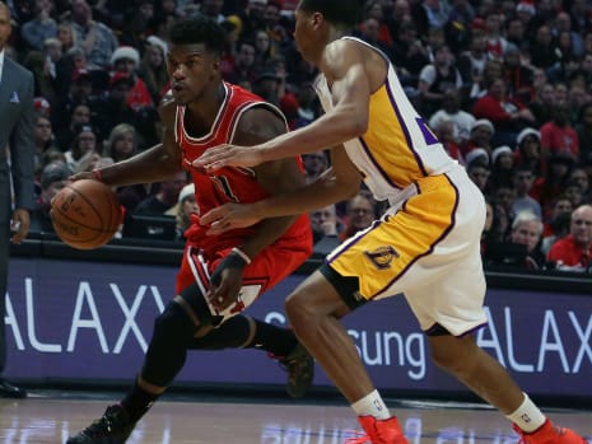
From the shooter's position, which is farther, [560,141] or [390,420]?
[560,141]

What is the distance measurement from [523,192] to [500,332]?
668 centimetres

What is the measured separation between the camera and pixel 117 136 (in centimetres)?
1955

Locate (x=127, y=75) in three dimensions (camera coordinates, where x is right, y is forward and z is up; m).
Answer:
(-1.52, 22.72, 1.32)

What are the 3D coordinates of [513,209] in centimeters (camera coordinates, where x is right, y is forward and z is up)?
(200, 2316, 12)

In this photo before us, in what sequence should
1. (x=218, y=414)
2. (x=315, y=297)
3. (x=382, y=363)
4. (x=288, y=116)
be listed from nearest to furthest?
1. (x=315, y=297)
2. (x=218, y=414)
3. (x=382, y=363)
4. (x=288, y=116)

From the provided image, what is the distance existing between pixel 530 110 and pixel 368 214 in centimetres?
1046

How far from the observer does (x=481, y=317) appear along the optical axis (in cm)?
909

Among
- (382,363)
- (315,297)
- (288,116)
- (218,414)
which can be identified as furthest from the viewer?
(288,116)

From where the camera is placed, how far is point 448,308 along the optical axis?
9.02 meters

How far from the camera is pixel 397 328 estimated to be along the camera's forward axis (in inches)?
659

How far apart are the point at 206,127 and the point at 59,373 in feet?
17.5

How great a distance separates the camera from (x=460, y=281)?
903cm

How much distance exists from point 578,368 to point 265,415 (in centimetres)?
444

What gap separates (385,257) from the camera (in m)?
8.72

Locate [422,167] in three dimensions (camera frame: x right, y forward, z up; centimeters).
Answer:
(45, 902, 20)

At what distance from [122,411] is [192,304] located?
48 cm

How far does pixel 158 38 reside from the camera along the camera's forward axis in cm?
2463

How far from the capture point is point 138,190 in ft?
64.9

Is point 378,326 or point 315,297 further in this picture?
point 378,326

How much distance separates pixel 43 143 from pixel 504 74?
10.3 meters

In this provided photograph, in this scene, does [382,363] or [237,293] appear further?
[382,363]

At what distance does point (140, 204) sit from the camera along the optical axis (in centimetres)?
1900
